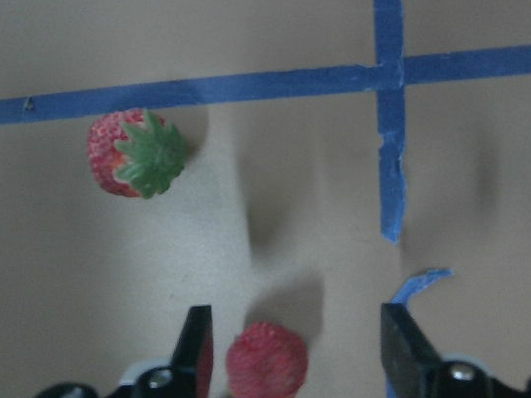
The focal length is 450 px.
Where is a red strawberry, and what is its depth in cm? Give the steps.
Location: (266, 359)
Edge pixels: (226, 359), (307, 359)
Size in pixels = 307 - 226 = 81 px
True size ≈ 3.3 cm
Distance = focal length * true size / size in pixels = 450 * 3.3 / 81 = 18.3 cm
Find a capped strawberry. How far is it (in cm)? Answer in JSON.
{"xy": [136, 154], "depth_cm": 14.5}
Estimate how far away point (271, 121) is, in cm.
16.9
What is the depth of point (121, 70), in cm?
17.2
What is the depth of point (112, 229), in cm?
18.4
